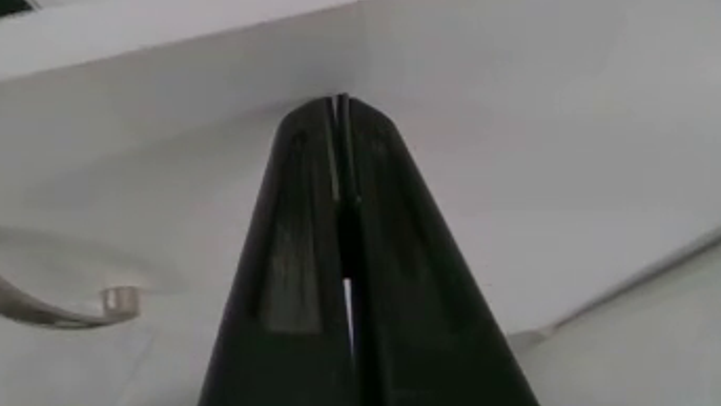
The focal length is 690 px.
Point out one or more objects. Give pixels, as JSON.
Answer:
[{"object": "open door", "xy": [627, 95]}]

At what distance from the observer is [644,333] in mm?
845

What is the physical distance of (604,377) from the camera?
839mm

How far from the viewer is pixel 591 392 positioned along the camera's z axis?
2.746ft

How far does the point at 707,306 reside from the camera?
0.85m

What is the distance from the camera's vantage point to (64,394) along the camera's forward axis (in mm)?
933
